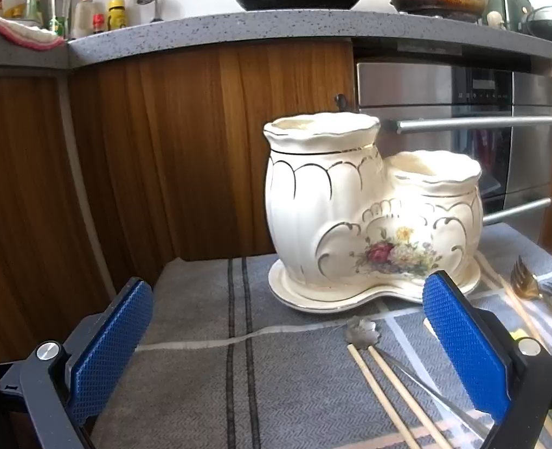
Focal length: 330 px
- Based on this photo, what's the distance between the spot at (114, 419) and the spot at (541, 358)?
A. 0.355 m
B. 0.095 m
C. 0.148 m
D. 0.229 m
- D
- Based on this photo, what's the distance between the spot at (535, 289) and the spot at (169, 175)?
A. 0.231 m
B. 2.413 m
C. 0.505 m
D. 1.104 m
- C
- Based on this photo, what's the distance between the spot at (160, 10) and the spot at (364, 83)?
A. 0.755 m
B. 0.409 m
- A
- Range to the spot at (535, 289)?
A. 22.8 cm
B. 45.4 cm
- A
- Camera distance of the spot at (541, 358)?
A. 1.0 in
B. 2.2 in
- B
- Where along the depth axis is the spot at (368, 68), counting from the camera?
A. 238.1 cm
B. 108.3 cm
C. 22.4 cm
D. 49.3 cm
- D
